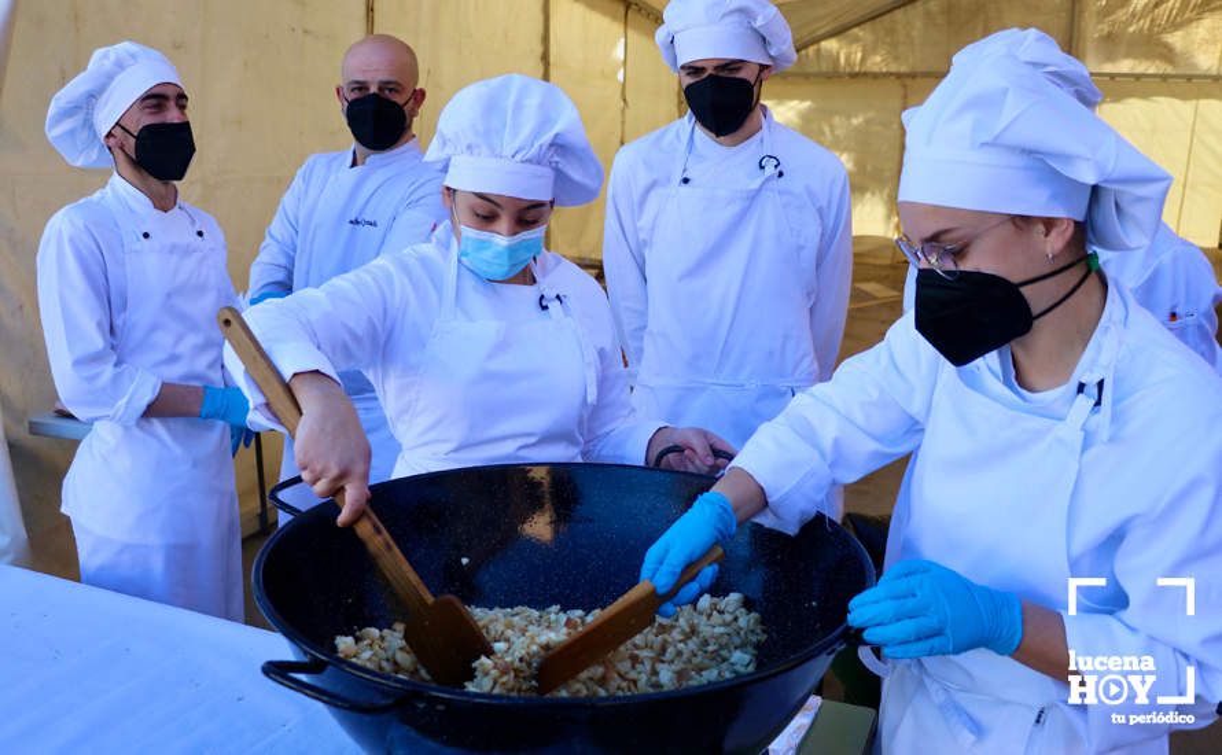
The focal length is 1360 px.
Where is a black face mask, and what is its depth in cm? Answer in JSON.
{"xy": [979, 310], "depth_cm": 141.7}
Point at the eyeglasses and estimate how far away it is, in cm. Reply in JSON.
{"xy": [941, 251], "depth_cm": 143.8}
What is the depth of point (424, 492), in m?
1.641
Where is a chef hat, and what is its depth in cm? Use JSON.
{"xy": [1029, 144], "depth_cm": 133.9}
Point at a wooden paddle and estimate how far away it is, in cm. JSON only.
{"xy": [426, 614], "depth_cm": 141.9}
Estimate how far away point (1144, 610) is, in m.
1.338
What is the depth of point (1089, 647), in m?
1.336
